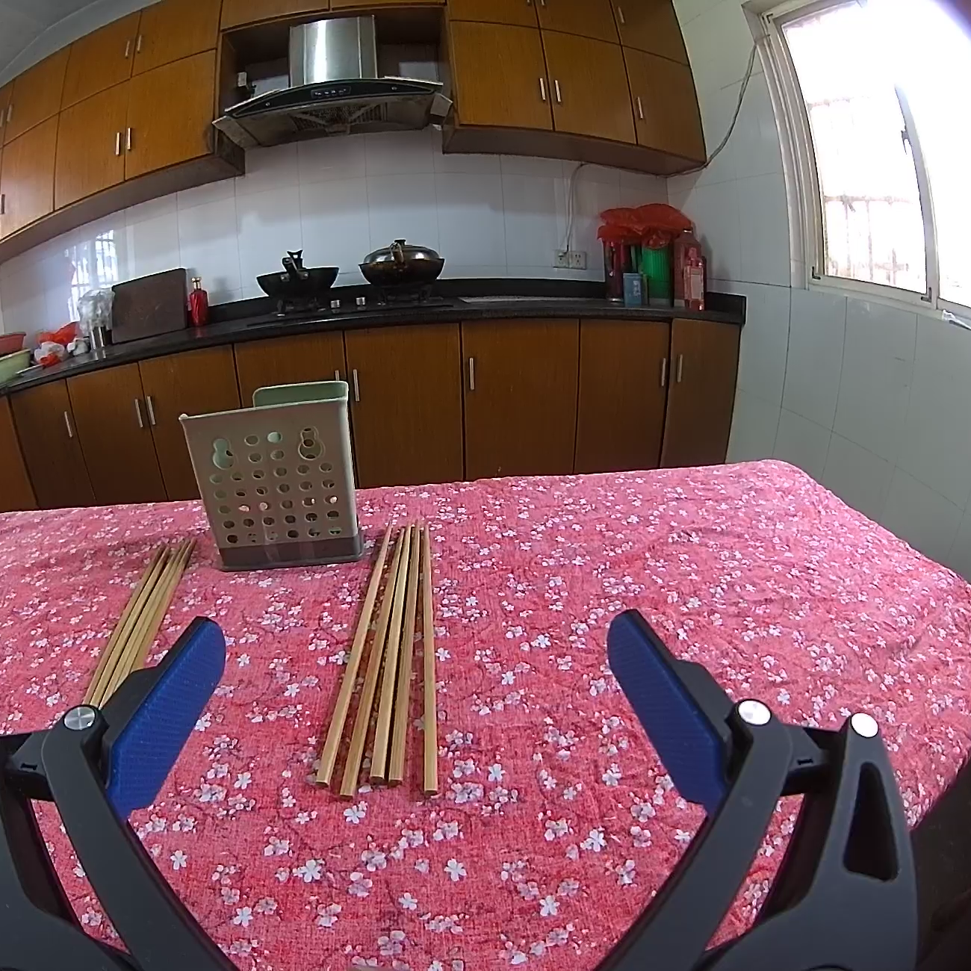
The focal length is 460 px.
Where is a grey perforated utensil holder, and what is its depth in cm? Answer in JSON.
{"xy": [270, 463], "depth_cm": 34.6}
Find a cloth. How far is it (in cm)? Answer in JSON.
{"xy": [557, 824], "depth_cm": 16.8}
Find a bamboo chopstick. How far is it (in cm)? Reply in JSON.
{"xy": [325, 773], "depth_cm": 20.0}
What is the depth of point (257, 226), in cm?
174.2
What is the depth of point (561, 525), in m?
0.429
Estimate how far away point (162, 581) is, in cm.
35.9
